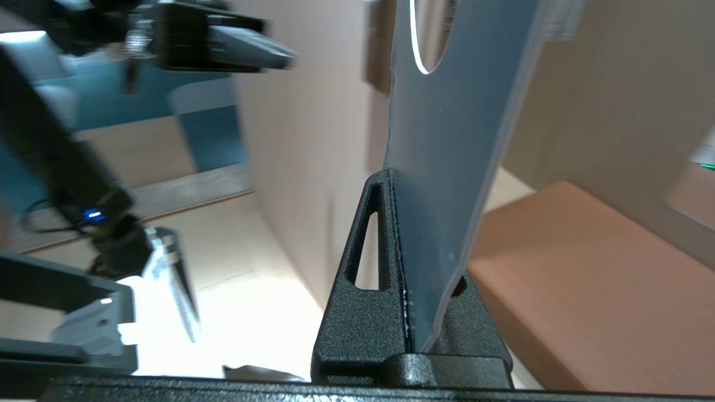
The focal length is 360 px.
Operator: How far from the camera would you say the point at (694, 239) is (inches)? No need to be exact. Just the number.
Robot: 28
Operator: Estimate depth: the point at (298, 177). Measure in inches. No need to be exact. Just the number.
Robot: 37
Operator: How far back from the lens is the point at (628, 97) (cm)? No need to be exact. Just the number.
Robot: 73
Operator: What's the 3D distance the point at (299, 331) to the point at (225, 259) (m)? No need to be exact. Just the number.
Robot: 0.40
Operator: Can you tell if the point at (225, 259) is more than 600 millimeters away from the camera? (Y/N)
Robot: Y.
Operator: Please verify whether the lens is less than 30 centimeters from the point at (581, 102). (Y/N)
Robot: N.
